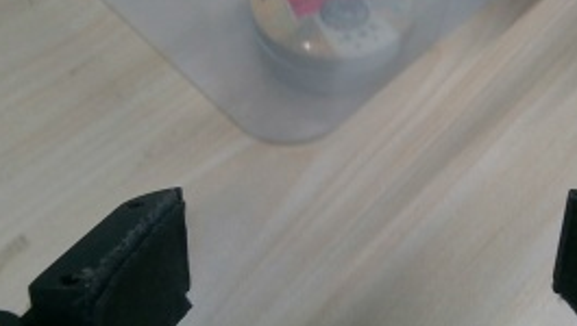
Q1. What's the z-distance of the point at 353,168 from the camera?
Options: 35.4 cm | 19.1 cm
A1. 19.1 cm

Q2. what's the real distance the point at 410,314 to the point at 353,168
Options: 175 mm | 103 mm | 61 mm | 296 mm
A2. 61 mm

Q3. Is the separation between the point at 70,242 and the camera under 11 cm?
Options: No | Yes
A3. No

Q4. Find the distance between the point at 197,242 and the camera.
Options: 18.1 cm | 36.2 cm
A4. 18.1 cm

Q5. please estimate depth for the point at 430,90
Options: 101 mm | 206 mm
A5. 206 mm

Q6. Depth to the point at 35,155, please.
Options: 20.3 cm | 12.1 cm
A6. 20.3 cm

